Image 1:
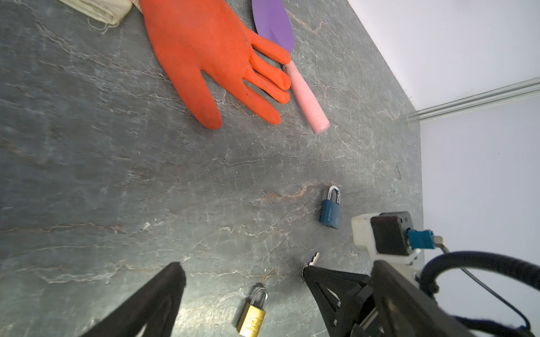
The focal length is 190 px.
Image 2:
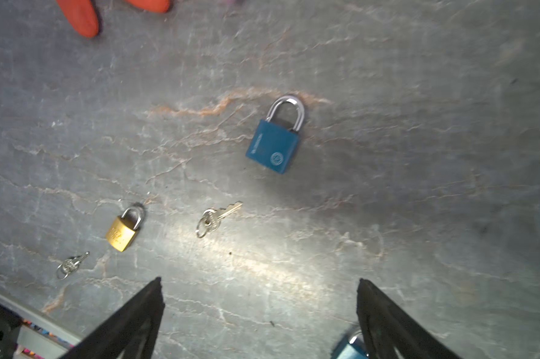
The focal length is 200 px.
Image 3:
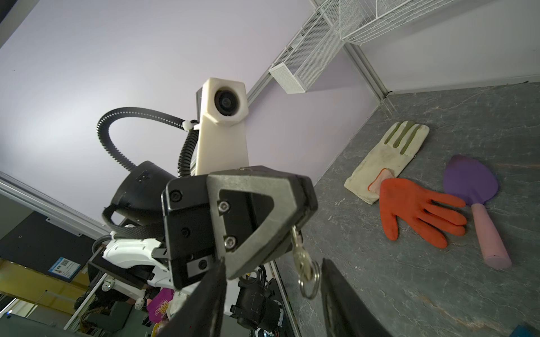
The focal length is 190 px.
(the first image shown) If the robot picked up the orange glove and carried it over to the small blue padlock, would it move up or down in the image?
down
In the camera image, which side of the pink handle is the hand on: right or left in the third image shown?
left
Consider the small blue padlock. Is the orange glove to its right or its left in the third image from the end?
left
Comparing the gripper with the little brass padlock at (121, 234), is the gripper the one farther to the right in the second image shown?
Yes.
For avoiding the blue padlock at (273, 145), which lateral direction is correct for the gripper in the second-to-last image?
left
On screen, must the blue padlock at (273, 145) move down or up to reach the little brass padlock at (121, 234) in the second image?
down
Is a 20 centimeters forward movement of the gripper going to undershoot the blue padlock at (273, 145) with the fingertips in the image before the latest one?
No.
